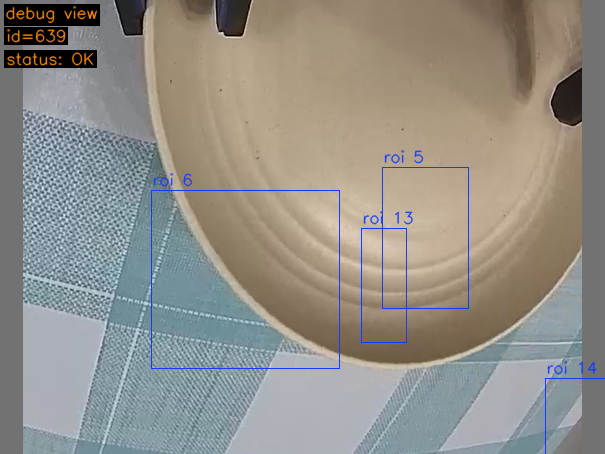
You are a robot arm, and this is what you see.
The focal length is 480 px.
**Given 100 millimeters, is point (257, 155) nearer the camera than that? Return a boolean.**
false

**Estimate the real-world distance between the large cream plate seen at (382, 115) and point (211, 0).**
70 millimeters

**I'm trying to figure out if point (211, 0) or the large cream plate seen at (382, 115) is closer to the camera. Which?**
point (211, 0)

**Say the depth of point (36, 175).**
148 millimeters

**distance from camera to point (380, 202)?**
169 millimeters

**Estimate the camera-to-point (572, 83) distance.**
163 millimeters

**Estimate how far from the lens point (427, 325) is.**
175 millimeters

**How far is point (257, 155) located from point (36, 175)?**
78 millimeters

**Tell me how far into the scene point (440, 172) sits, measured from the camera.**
176 millimeters

